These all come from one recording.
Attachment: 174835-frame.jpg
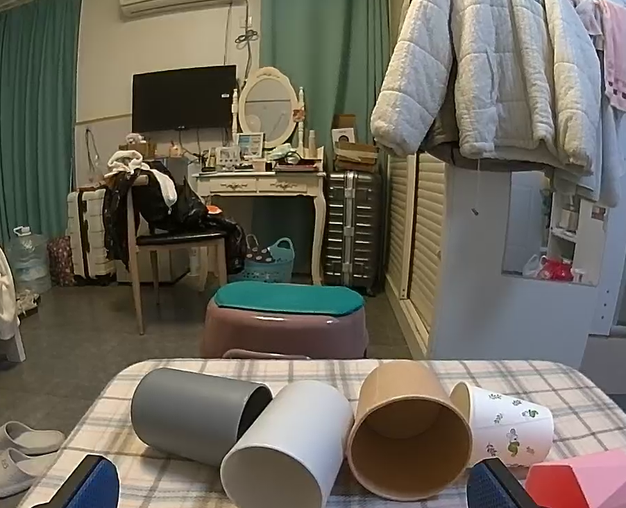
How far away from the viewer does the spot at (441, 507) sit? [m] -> 0.26
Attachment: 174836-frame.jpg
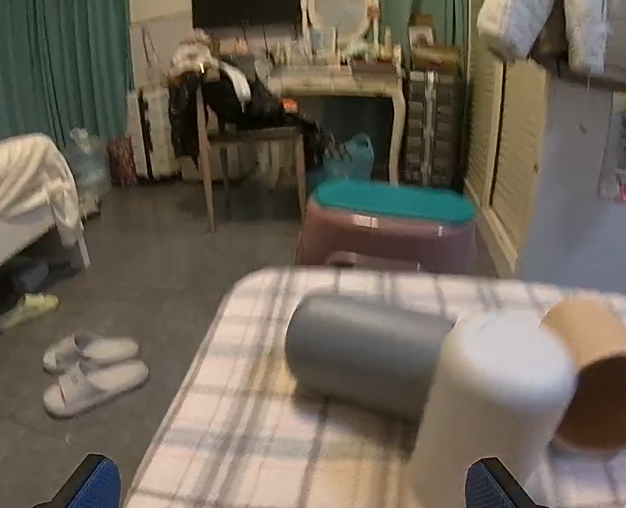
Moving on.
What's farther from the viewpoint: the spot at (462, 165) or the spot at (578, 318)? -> spot at (462, 165)
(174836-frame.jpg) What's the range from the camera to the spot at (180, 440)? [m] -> 0.25
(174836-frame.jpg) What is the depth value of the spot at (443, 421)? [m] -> 0.18
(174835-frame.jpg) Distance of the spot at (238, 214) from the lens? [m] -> 2.66
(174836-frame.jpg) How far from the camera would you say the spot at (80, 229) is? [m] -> 1.54
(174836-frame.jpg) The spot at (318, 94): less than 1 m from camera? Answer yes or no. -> no
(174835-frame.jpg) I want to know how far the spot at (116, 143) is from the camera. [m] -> 2.84
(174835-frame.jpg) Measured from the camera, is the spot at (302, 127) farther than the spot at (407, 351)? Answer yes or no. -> yes
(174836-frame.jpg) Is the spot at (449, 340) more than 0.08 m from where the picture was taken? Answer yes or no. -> yes
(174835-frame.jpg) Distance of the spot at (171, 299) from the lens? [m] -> 2.35
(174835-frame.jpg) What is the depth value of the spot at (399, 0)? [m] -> 2.22
